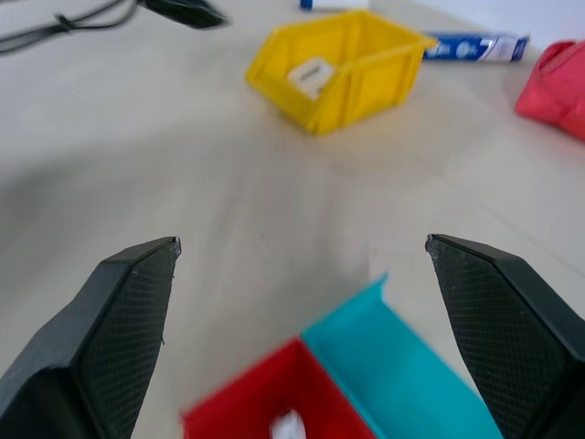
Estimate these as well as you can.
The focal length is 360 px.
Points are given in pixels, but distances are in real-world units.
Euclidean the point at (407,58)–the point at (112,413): 40.1 cm.
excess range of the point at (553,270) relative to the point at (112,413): 21.1 cm.
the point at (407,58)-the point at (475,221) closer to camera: The point at (475,221).
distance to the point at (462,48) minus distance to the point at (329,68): 7.0 cm.
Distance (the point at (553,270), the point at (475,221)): 6.6 cm.
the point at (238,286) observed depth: 25.6 cm.
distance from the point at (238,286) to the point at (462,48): 46.6 cm.
